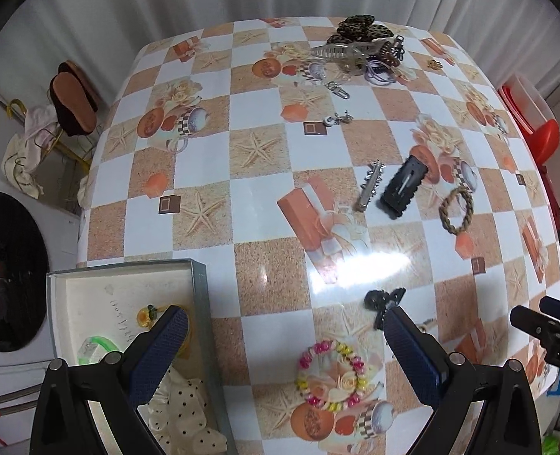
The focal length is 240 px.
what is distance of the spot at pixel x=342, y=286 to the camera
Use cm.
20.3
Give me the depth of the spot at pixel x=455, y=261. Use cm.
20.3
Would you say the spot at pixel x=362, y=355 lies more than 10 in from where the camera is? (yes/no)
No.
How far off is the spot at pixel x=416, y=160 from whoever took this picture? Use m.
0.228
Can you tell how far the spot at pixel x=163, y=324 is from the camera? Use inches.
3.3
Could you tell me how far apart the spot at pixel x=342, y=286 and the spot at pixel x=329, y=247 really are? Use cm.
3.7
